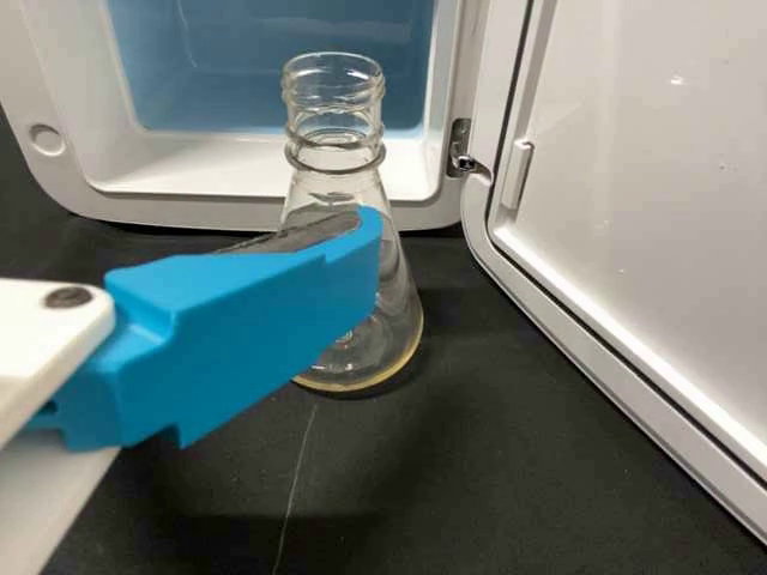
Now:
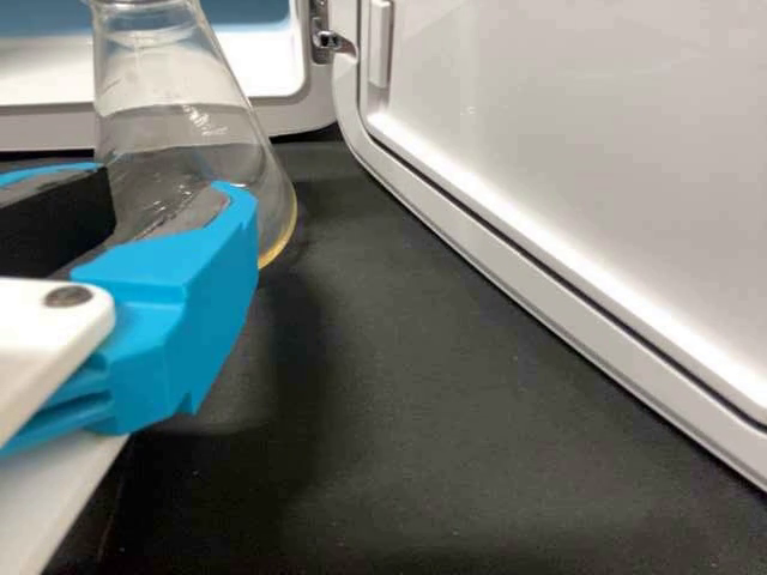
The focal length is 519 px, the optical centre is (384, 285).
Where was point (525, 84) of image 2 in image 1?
[653, 233]
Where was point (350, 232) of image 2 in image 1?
[469, 327]
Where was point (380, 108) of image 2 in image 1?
[506, 224]
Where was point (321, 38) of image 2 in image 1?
[460, 162]
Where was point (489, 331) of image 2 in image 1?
[599, 440]
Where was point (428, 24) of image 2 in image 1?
[563, 167]
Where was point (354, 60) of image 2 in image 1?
[487, 182]
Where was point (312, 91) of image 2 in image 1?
[441, 198]
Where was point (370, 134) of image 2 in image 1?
[495, 244]
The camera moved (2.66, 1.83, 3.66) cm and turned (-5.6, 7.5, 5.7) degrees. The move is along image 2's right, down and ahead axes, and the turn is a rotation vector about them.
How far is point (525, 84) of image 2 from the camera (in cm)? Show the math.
Match in image 1: (653, 233)
Lens distortion: small
Without the rotation = (653, 233) rotated by (5.6, -7.5, -5.7) degrees = (567, 163)
Shift in y = 163 - 84 = 79 px
Pixels from centre = 163 - 285 = -122 px
Depth = (focal length * move down - pixels from centre * move ahead) / shift = (519 * 1.83 - (-122) * 3.66) / 79 = (949.77 - (-446.52)) / 79 = 1396.29 / 79 = 17.7 cm
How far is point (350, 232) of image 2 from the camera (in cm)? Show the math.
Match in image 1: (469, 327)
Lens distortion: small
Without the rotation = (469, 327) rotated by (5.6, -7.5, -5.7) degrees = (401, 271)
Shift in x = 401 - 350 = 51 px
Pixels from centre = 401 - 384 = 17 px
Depth = (focal length * move right - pixels from centre * move ahead) / shift = (519 * 2.66 - 17 * 3.66) / 51 = (1380.54 - 62.22) / 51 = 1318.32 / 51 = 25.8 cm
